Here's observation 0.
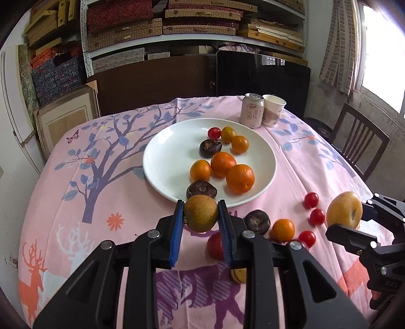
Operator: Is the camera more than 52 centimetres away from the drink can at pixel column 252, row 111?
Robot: no
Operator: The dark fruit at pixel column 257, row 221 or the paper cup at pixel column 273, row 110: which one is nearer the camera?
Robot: the dark fruit
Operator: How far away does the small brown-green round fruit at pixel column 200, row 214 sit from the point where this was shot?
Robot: ~10.5 centimetres
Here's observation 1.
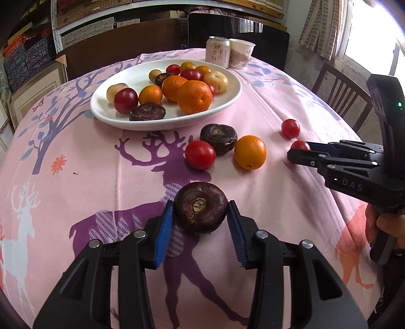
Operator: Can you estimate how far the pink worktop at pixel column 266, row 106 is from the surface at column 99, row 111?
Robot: ~27.9 centimetres
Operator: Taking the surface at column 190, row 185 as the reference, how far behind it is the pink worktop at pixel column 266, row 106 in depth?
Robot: ~13.2 centimetres
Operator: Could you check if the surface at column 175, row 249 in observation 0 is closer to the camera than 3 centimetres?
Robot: no
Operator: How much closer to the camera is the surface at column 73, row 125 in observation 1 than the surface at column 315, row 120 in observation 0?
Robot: 95.7 centimetres
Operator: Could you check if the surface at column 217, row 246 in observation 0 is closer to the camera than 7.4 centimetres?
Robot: no
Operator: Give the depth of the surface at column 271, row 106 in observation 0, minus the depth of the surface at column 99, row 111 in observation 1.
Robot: 19.5 centimetres
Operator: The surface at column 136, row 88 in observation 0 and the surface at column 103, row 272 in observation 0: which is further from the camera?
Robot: the surface at column 136, row 88 in observation 0
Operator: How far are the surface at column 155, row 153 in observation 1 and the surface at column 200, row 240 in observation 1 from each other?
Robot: ~10.4 centimetres
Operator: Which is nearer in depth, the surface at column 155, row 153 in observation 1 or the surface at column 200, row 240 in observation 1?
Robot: the surface at column 200, row 240 in observation 1
